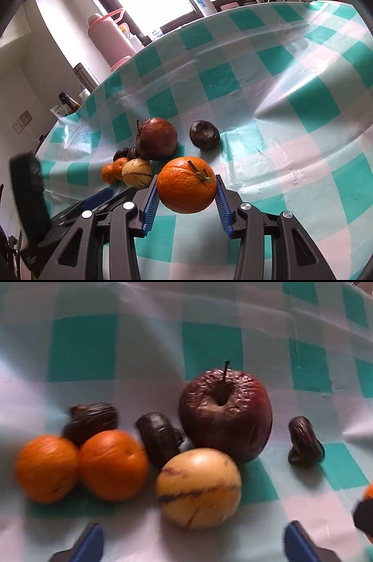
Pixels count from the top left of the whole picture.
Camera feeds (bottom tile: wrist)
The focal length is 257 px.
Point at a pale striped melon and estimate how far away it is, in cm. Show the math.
Location: (198, 489)
Opposite edges: (158, 500), (241, 477)
Apparent size = √((241 - 158)² + (500 - 477)²) = 86 px
Actual size ≈ 4.6 cm
Depth = focal length · actual size / apparent size = 257 · 4.6 / 86 = 13.7 cm
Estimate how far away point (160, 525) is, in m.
0.147
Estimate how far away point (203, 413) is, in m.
0.155
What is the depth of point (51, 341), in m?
0.171
